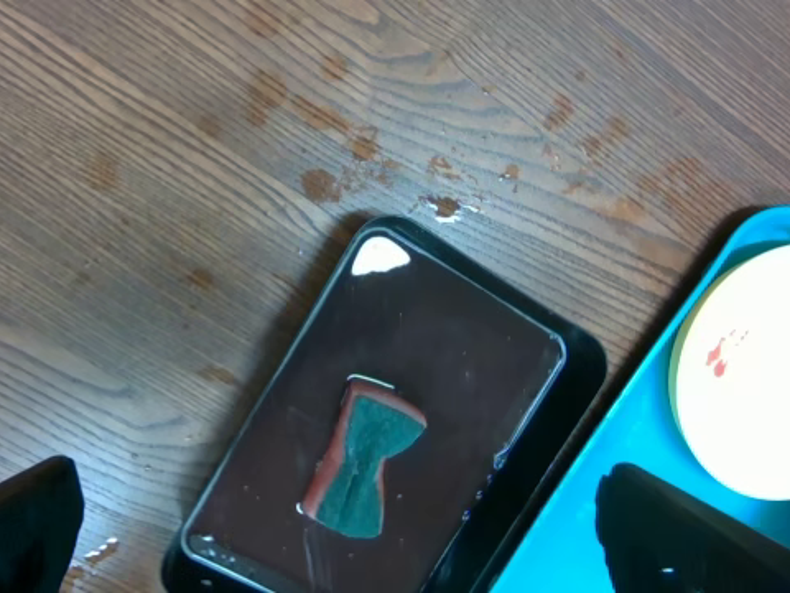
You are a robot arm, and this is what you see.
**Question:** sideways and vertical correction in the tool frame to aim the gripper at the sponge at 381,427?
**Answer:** right 2.6 cm, down 15.3 cm

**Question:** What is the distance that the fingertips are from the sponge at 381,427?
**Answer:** approx. 25.4 cm

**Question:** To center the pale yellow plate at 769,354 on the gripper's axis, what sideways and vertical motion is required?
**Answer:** right 31.7 cm, down 13.8 cm

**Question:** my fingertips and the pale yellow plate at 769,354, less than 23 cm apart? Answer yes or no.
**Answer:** no

